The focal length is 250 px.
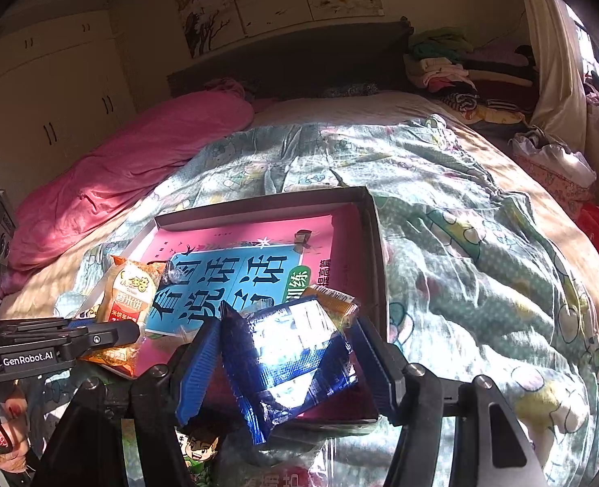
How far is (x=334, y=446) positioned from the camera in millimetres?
98

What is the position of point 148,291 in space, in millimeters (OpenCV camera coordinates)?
(-123, 38, 173)

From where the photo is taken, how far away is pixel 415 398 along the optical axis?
2.35 inches

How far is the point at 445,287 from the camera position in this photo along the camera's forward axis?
159 millimetres

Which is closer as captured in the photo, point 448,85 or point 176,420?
point 176,420

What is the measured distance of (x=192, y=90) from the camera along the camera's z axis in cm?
189.4

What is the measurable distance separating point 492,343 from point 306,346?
0.485 ft

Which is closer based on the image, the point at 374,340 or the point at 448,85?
the point at 374,340

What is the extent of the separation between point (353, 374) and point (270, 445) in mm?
72

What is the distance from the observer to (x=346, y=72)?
1540mm

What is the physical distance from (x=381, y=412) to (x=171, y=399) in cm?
7.0

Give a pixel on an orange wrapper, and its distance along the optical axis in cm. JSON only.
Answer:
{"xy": [334, 298], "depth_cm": 14.4}

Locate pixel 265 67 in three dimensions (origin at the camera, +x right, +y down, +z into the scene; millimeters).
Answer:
(-263, -1464, 1678)

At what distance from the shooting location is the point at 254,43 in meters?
1.585

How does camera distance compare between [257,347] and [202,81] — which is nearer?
[257,347]

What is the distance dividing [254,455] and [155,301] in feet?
0.608

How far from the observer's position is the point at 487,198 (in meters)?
0.261

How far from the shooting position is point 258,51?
5.307 ft
